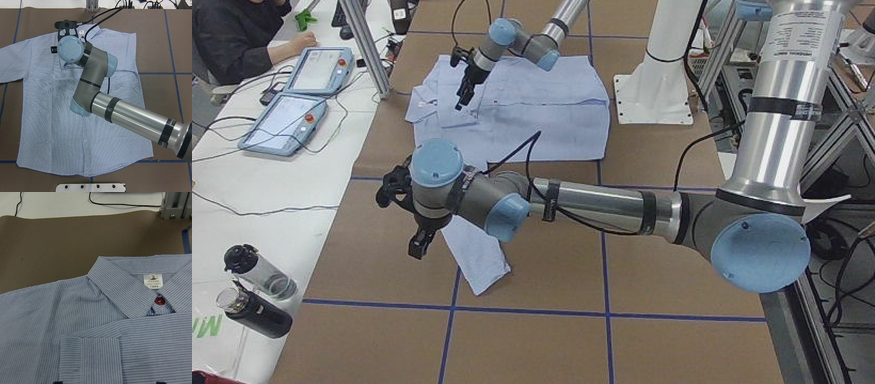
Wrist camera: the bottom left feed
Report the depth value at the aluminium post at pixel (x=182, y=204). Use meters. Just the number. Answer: 0.306
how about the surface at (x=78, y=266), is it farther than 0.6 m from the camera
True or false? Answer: false
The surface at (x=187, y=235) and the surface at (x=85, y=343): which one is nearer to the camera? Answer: surface at (x=85, y=343)
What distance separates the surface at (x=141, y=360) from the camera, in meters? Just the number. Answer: 0.206
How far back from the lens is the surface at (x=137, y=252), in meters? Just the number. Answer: 0.303
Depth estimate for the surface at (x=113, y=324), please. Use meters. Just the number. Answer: 0.231
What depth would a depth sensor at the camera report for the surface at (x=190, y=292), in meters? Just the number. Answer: 0.243
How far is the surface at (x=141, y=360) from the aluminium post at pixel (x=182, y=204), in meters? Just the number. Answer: 0.258
